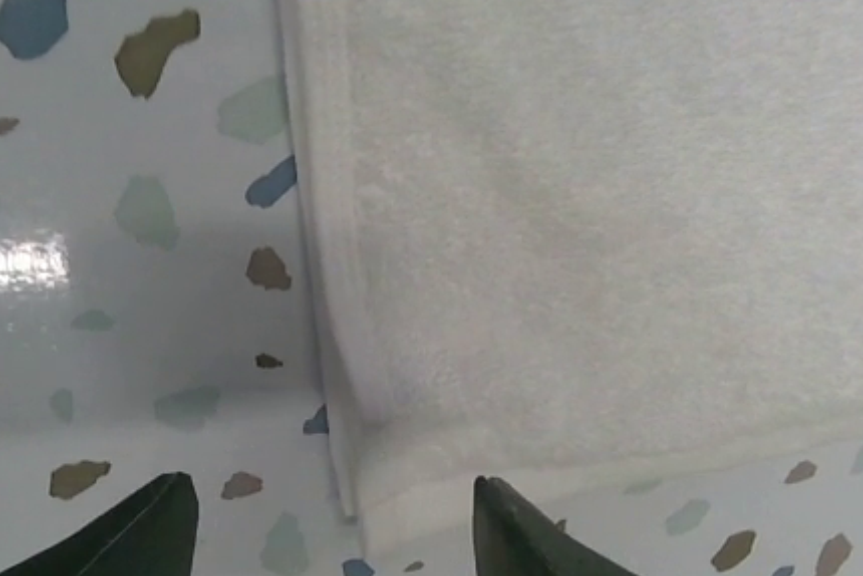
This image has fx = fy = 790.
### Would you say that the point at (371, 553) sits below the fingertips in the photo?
Yes.

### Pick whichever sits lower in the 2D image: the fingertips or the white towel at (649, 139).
The fingertips.

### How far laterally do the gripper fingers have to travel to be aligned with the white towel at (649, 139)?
Right by 7.0 centimetres.

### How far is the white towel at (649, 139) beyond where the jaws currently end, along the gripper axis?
7.3 centimetres.

